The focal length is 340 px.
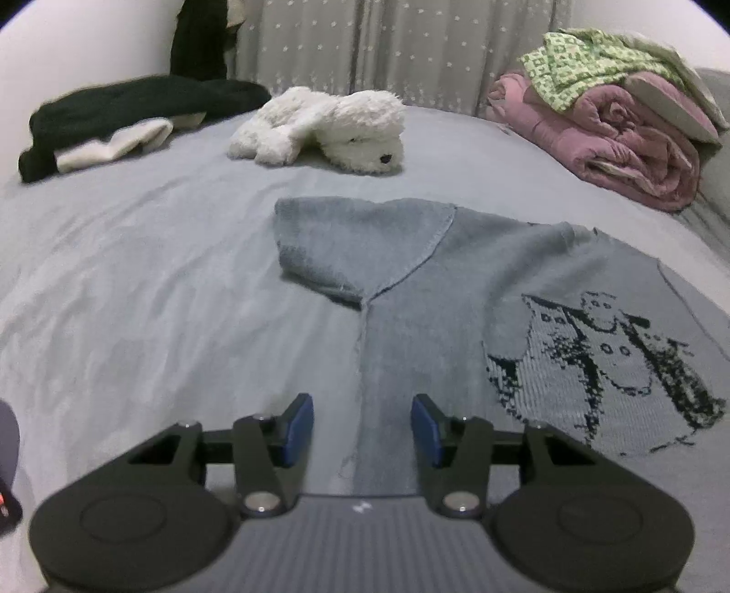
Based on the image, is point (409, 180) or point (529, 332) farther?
point (409, 180)

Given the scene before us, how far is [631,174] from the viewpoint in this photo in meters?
0.615

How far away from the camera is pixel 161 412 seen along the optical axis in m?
0.143

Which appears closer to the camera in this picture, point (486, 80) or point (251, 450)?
point (251, 450)

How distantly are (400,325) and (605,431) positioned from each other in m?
0.145

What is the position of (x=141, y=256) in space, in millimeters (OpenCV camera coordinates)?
(-181, -54, 235)

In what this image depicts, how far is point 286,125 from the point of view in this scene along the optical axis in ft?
1.338

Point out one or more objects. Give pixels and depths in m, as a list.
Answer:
- wide bed (136, 283): 0.209 m
- starred curtain (365, 49): 1.566 m
- rolled pink blanket (629, 154): 0.596 m
- white plush toy (329, 127): 0.384 m
- grey T-shirt (437, 292): 0.235 m

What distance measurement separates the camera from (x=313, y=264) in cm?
23.3

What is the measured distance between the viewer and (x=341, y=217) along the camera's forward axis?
0.293 m

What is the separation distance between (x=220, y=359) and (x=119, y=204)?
28.7cm

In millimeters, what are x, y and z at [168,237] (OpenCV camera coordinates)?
(-168, -73, 257)

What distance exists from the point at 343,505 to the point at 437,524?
0.018 meters

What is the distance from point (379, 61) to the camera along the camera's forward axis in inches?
64.02

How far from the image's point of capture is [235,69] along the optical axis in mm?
1660

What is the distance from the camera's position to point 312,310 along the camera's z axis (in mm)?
209

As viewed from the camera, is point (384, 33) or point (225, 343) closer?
point (225, 343)
